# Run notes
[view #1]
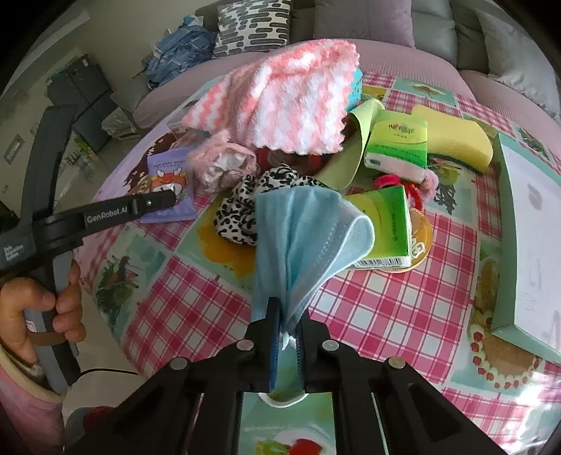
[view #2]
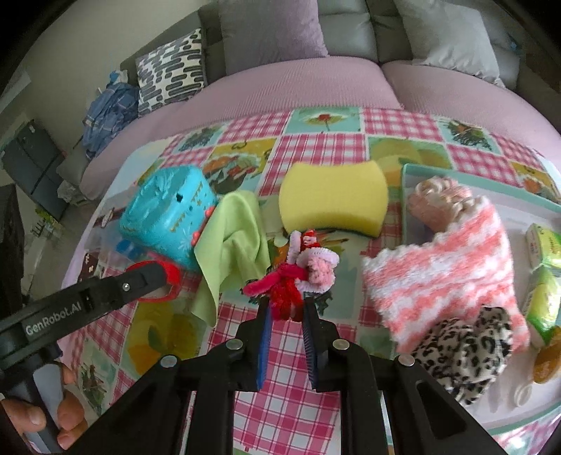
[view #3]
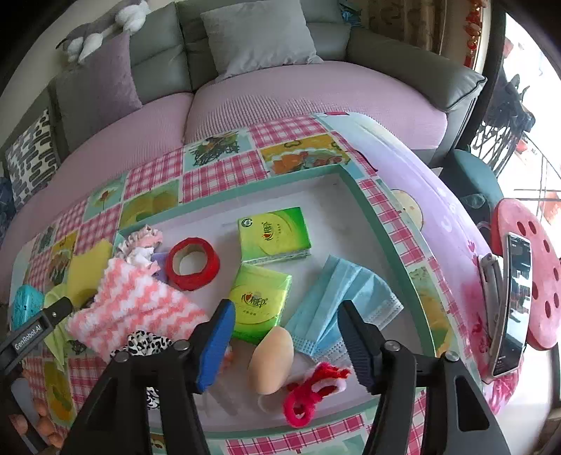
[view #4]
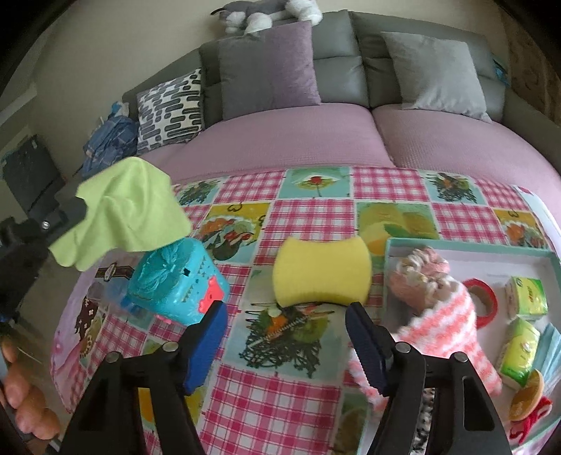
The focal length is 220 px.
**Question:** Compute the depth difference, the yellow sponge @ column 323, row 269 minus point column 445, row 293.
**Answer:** Just about 0.086m.

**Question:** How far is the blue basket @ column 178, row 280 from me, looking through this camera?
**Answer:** Looks like 0.166m.

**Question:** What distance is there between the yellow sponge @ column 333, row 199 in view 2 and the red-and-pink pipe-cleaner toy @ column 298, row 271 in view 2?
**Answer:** Just about 0.087m.

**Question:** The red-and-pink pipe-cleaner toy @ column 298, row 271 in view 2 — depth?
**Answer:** The camera is 0.117m from the red-and-pink pipe-cleaner toy @ column 298, row 271 in view 2.

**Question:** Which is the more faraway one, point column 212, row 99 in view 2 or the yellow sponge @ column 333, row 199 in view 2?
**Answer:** Point column 212, row 99 in view 2 is the more distant one.

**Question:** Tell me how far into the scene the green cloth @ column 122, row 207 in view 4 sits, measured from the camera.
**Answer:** Looks like 0.129m.

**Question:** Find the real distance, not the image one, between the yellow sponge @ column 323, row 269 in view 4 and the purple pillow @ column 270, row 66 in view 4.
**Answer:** My estimate is 0.783m.

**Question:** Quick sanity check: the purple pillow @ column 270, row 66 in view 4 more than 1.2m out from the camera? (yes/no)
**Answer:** No

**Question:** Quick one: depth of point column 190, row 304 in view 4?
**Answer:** I'd say 0.176m.

